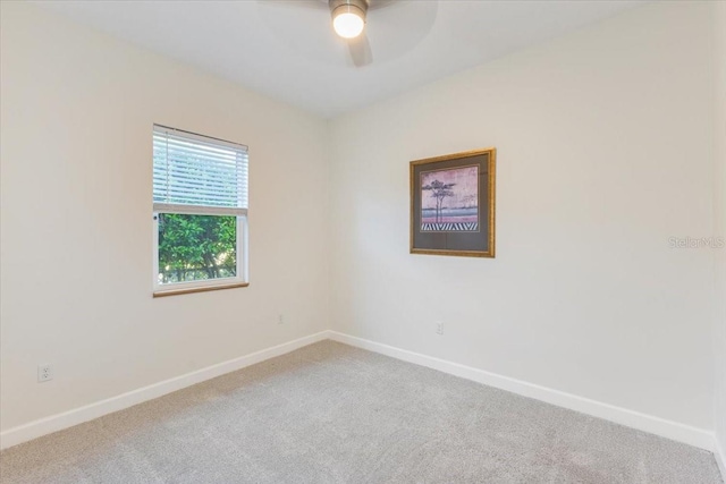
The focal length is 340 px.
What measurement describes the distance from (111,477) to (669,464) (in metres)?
2.92

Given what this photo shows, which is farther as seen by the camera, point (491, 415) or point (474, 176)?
point (474, 176)

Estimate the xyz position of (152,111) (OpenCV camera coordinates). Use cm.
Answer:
(-159, -98, 253)

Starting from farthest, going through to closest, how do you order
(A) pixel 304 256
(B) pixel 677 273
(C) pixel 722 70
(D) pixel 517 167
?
(A) pixel 304 256 > (D) pixel 517 167 > (B) pixel 677 273 > (C) pixel 722 70

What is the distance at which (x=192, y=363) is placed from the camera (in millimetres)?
2801

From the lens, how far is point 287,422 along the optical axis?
2.21 m

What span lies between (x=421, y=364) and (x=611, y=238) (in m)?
1.87

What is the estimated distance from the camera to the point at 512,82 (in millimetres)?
2596

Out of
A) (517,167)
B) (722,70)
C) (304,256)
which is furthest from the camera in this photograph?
(304,256)

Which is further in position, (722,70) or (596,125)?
(596,125)

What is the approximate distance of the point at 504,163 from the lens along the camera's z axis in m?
2.65

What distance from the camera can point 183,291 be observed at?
2.73 metres

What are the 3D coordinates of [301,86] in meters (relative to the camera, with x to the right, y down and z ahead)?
(-0.57, -1.44, 3.10)

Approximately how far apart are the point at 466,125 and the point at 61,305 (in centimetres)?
321

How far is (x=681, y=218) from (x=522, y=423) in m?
1.58

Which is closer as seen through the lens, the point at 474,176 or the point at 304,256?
the point at 474,176

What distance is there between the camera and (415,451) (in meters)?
1.91

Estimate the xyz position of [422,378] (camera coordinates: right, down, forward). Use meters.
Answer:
(0.51, 1.17, 2.89)

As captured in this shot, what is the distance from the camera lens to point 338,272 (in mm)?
3918

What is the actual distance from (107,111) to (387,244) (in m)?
2.48

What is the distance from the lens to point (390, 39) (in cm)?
232

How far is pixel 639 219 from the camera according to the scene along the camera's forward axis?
6.89 feet

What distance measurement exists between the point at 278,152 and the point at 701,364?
11.8 ft
